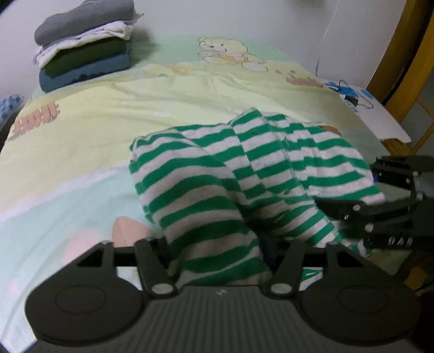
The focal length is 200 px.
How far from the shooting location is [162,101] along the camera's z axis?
0.993ft

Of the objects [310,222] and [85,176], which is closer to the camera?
[310,222]

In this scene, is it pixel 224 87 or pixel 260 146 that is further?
pixel 224 87

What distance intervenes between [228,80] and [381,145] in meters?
0.37

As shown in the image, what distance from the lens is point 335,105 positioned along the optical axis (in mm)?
404

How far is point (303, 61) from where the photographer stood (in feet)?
2.47

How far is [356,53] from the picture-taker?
2.506 ft

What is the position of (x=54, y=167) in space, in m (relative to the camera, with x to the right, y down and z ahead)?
(-0.228, -0.018, 0.203)

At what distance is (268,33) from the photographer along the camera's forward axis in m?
0.60

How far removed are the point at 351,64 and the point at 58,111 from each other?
129.1 cm

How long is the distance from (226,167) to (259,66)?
1.351 ft

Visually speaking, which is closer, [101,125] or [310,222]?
[310,222]

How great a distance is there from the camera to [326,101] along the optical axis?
40.3 cm

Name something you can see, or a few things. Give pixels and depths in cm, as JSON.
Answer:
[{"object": "bed", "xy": [81, 130], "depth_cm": 24.6}]

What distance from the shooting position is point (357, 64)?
2.732 ft

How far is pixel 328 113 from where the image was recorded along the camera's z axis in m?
0.37

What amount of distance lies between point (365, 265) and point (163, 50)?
1.936 ft

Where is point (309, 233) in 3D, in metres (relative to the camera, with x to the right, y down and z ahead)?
(0.069, 0.041, 0.145)
